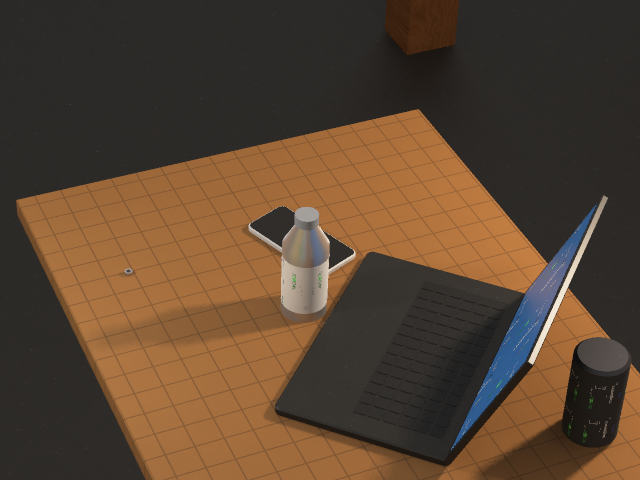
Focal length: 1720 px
Operator: How distant is the point at (435, 452) from the can @ (596, 392)?
[1] 0.39 metres
[2] 0.20 metres
[3] 0.28 metres
[4] 0.54 metres
Robot: 2
Operator: distance camera the can @ (596, 392)
[1] 3.43 metres
[2] 1.96 metres
Robot: 2
Operator: Depth reading at the bottle @ (305, 268)?
[1] 2.12 metres
[2] 3.73 metres
[3] 1.21 metres
Robot: 1
Operator: The bottle @ (305, 268) to the laptop @ (426, 351), how far?
[1] 0.33 metres
[2] 0.18 metres
Robot: 2
Operator: Estimate the camera's range to the point at (385, 346).
[1] 1.39 metres
[2] 0.91 metres
[3] 2.13 metres
[4] 0.59 metres
Robot: 3
Operator: Find which of the point at (208, 37) and the point at (368, 329) lies farther from the camera.
[1] the point at (368, 329)
[2] the point at (208, 37)
Robot: 2
